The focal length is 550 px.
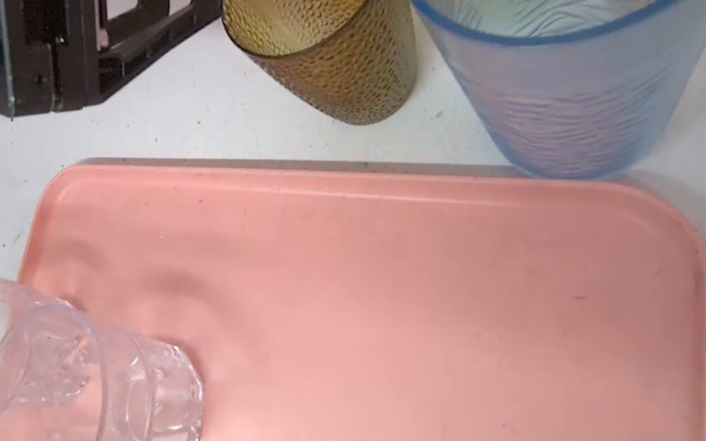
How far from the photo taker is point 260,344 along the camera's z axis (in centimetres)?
30.3

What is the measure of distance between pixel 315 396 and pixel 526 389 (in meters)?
0.094

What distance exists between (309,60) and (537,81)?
94 mm

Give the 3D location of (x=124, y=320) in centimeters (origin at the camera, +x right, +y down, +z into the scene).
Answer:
(-14.8, 6.1, 33.7)

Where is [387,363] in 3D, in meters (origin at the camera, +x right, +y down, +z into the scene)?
(0.013, 0.063, 0.280)

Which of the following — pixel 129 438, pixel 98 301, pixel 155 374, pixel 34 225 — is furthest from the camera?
pixel 34 225

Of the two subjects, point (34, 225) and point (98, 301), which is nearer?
point (98, 301)

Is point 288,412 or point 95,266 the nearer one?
point 288,412

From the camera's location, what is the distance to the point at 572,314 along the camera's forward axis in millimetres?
262

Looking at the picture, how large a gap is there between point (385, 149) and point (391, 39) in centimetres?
7.1

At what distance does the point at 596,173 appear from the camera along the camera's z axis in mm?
261

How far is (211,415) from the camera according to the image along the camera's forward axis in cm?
30.2

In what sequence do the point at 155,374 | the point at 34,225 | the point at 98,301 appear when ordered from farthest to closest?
the point at 34,225 → the point at 98,301 → the point at 155,374

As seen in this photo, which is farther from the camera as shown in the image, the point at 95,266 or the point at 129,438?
the point at 95,266

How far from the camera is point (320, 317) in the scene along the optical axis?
11.65 inches

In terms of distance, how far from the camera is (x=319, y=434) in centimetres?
28.2

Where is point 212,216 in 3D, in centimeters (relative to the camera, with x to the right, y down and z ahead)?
(-8.8, -0.2, 33.4)

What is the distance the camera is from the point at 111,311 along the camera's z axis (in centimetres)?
34.1

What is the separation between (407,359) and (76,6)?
204 mm

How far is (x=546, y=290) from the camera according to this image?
26.8 cm

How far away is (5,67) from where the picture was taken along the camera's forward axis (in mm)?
144

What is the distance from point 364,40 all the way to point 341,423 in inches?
6.58
